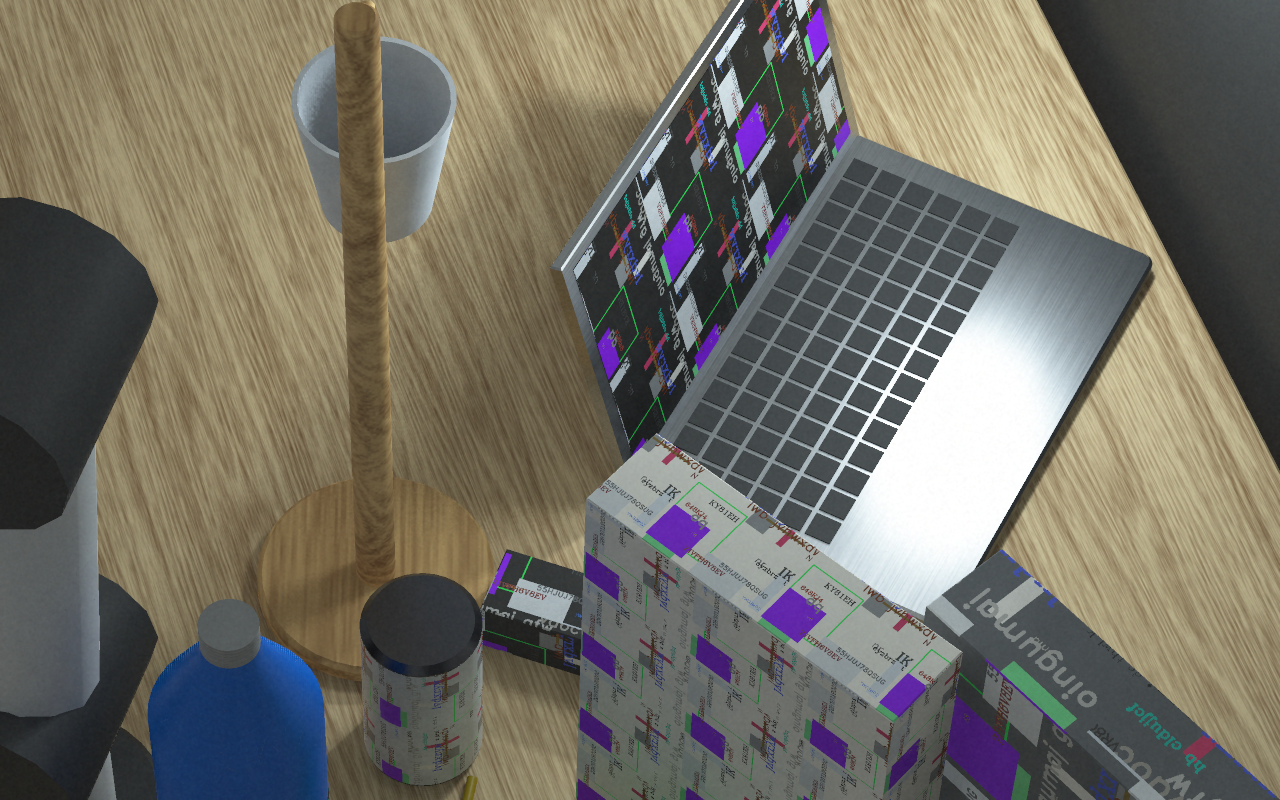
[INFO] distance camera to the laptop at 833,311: 2.65 m
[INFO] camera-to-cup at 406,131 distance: 2.36 m
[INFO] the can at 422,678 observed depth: 2.37 m
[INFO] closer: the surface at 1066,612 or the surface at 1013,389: the surface at 1066,612
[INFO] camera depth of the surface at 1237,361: 2.70 m
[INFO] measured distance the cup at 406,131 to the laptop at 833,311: 0.39 m
